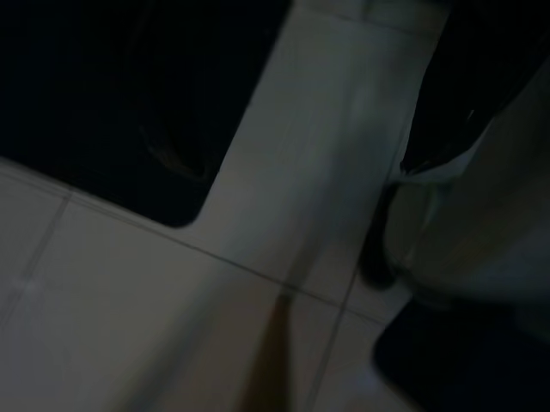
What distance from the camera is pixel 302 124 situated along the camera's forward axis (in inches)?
25.22

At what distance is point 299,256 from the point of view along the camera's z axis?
0.591 metres

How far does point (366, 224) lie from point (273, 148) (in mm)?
218

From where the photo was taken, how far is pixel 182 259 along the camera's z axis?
0.618 m

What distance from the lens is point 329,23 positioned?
2.225 feet

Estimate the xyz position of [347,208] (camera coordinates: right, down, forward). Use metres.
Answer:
(0.126, -0.008, 0.598)

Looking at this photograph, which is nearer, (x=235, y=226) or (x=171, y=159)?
(x=171, y=159)

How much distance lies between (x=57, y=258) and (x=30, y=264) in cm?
5.6

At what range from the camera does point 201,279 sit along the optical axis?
60.7 cm

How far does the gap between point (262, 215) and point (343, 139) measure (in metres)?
0.204

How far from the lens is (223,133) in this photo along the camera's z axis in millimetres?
652

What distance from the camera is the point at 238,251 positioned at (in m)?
0.606

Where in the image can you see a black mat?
[104, 103]

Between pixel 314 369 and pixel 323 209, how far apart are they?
267 mm

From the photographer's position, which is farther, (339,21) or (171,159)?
(339,21)

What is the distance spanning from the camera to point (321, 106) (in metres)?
0.643

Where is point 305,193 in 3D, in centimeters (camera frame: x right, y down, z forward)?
(5.3, -3.5, 61.2)
